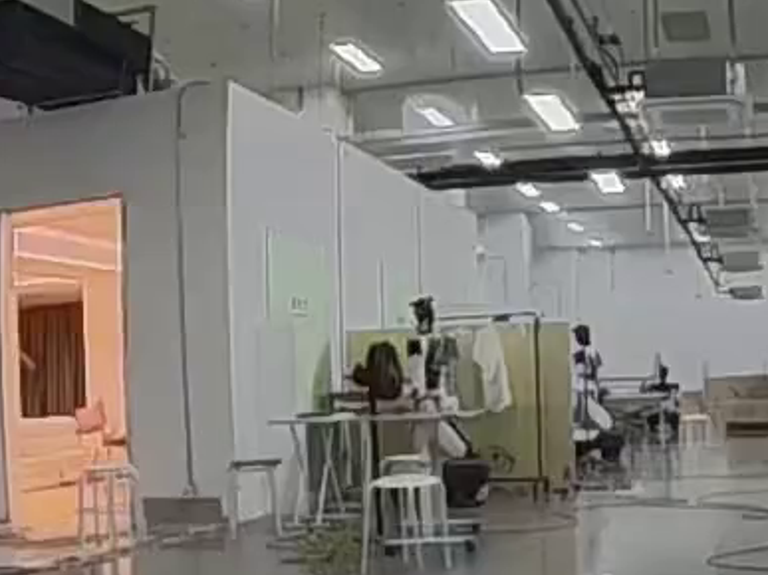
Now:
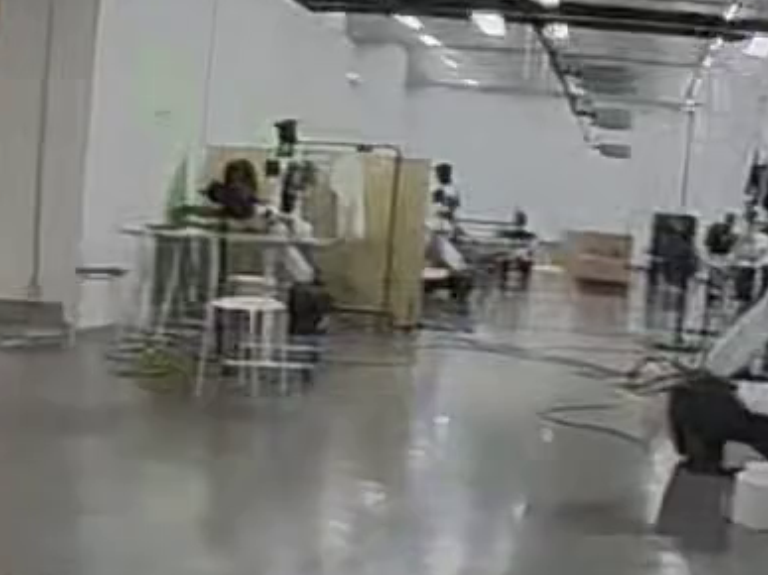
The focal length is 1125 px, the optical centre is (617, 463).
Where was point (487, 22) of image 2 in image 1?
[605, 181]
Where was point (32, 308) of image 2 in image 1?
[191, 504]
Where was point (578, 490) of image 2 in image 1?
out of view
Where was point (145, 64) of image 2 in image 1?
[277, 257]
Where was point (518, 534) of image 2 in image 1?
out of view
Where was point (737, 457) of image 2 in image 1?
out of view
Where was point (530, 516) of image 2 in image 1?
out of view
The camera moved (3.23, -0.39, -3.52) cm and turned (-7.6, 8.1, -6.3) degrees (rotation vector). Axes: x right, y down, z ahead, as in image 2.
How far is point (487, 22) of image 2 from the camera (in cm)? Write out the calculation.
Match in image 1: (605, 181)
Lens distortion: too large to triangulate
Estimated depth: about 712.3 cm
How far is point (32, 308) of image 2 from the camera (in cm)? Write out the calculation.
Match in image 1: (191, 504)
Lens distortion: too large to triangulate
Estimated depth: about 624.8 cm
